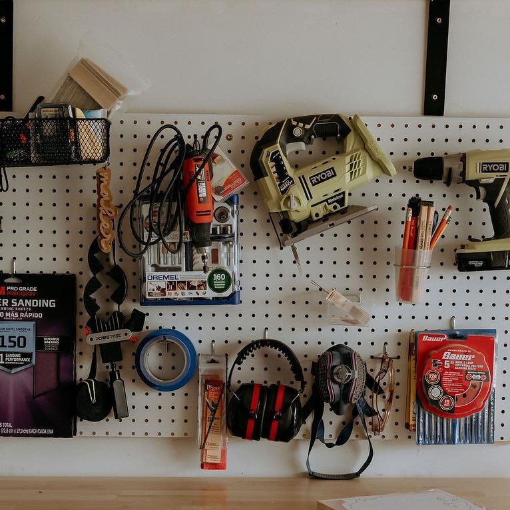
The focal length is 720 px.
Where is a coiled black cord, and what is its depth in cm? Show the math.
Position in the image: (161, 192)
Endpoints: (131, 256), (212, 125)
Size in the image = √((212 - 131)² + (256 - 125)²) = 154 px
Real size ≈ 28.8 cm
Distance from the camera = focal length · real size / size in the image = 720 · 28.8 / 154 = 134.6 cm
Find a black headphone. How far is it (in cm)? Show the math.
Position in the image: (266, 400)
Endpoints: (263, 437), (271, 339)
Size in the image = √((271 - 263)² + (437 - 339)²) = 98 px
Real size ≈ 18.5 cm
Distance from the camera = focal length · real size / size in the image = 720 · 18.5 / 98 = 135.9 cm
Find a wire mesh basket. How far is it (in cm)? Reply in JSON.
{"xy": [44, 141], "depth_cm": 127.3}
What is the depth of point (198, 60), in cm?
139.4
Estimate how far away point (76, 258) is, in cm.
140.6
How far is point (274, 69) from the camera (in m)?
1.397
